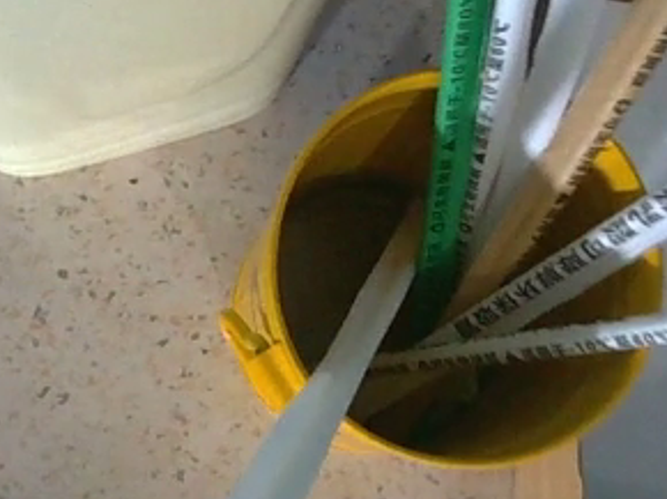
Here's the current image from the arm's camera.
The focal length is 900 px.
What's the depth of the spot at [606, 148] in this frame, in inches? I'd say 8.7 inches.
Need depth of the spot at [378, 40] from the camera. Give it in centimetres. Close to 33.7 centimetres.
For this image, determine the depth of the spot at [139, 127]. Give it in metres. It's 0.282 metres away.
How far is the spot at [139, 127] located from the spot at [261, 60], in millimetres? Straight line: 49 millimetres.
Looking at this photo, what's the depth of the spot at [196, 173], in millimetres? Around 315 millimetres.
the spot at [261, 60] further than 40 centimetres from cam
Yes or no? No
